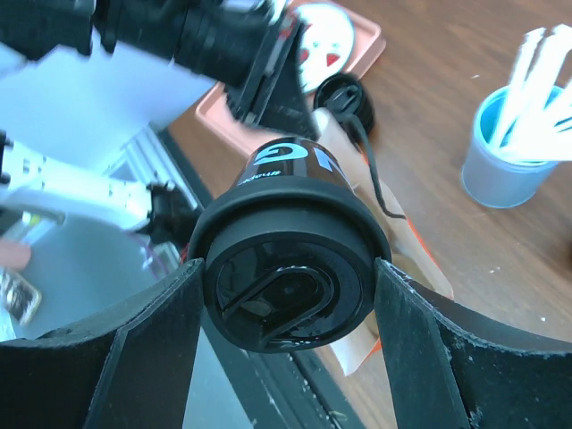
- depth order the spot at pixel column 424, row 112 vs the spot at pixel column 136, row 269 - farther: the spot at pixel column 136, row 269
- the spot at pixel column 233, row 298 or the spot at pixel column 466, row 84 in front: the spot at pixel column 233, row 298
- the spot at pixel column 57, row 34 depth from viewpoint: 0.230 meters
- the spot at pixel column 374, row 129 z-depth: 0.624 meters
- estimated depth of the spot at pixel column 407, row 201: 0.571 meters
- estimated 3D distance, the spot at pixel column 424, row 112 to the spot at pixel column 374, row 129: 0.087 meters
